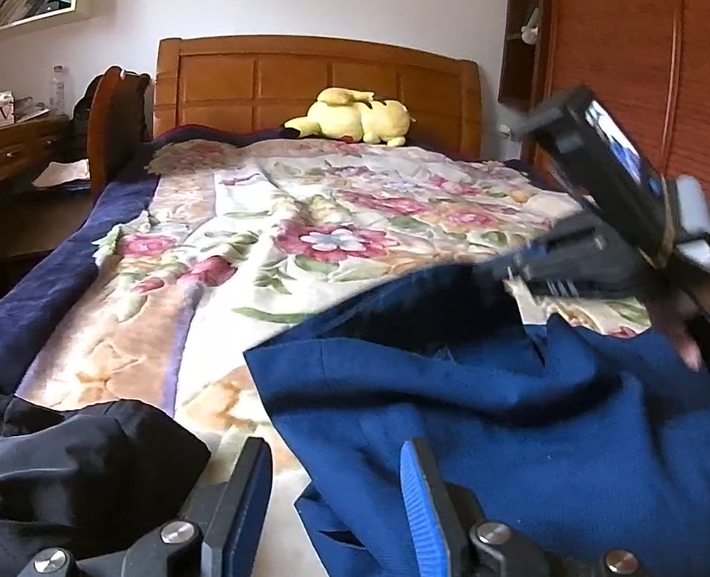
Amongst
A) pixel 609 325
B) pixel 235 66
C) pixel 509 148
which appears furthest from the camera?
pixel 509 148

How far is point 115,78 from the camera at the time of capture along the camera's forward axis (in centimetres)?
88.1

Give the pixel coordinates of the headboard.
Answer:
(313, 83)

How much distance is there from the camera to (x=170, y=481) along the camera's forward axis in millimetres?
221

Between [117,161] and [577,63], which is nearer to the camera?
[117,161]

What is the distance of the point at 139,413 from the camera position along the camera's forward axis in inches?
9.66

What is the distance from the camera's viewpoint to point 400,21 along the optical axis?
1.73 m

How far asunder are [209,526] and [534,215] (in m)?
1.15

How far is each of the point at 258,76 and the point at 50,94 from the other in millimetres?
924

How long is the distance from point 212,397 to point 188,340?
93 mm

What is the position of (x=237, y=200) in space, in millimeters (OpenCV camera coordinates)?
(-259, -200, 940)

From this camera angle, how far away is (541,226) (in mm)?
966

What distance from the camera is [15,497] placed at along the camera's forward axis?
125mm

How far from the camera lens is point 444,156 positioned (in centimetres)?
162.8

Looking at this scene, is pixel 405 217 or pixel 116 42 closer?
pixel 405 217

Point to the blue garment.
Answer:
[560,423]

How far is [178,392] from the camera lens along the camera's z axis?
328mm

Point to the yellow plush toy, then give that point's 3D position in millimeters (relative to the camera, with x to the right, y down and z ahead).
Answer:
[355,116], at (7, -646, 1548)

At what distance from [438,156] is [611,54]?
79.8cm

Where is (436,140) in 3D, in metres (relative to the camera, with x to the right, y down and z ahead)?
(0.365, -0.671, 1.869)
